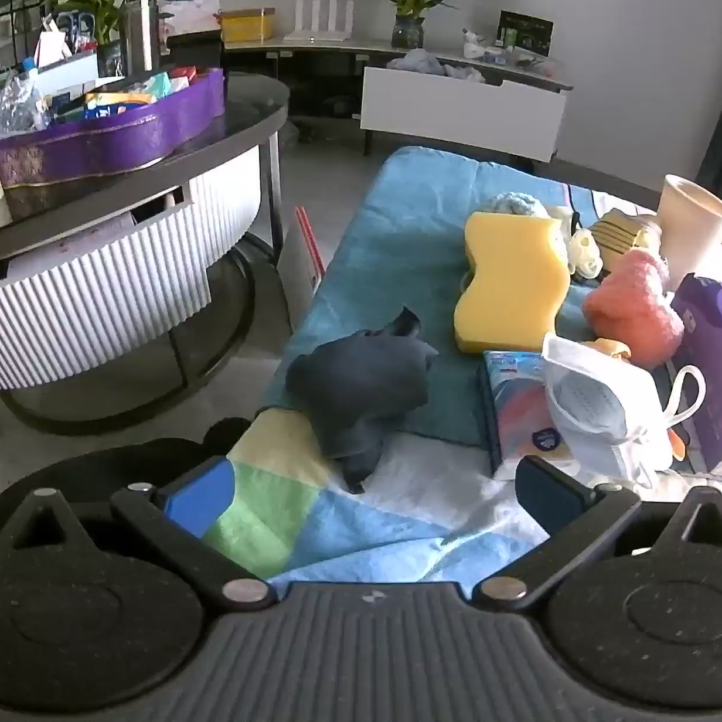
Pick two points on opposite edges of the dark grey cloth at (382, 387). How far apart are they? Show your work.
Physical size ≈ 7.6 cm
Edges: (314, 434), (437, 351)
Size in pixels = √((437 − 314)² + (434 − 351)²) = 148 px
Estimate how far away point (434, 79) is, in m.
1.01
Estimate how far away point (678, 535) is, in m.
0.06
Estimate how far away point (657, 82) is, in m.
1.12
